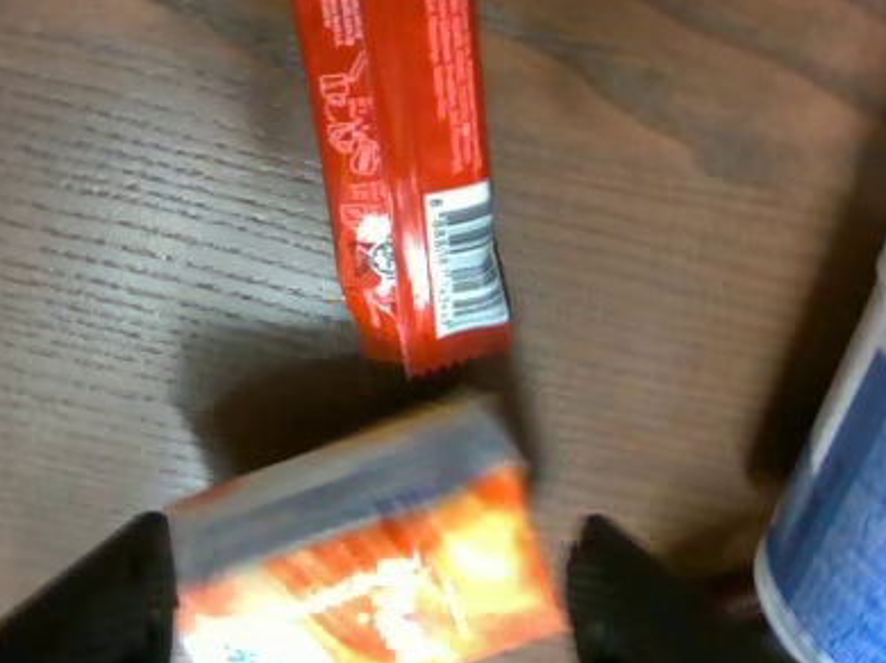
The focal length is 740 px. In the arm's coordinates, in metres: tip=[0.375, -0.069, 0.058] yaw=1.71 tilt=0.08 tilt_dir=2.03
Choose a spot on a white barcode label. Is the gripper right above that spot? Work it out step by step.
White barcode label: pixel (473, 307)
Where the gripper would land: (336, 320)
Error right in the picture ≈ 0.026 m
Error up in the picture ≈ 0.007 m
Picture right, in the arm's axes = (cos(yaw), sin(yaw)) = (cos(1.71), sin(1.71)) = (-0.139, 0.990)
Picture up, in the arm's axes = (-sin(yaw), cos(yaw)) = (-0.990, -0.139)
Move = error right × picture right + error up × picture up = 0.026 × (-0.139, 0.990) + 0.007 × (-0.990, -0.139) = (-0.011, 0.025) m
New position = tip + move = (0.375, -0.069) + (-0.011, 0.025) = (0.364, -0.044) m
Length of the move = √((-0.011)² + 0.025²) = 0.027 m
Lined up (within 0.02 m)? 0.027 ≥ 0.02, so no
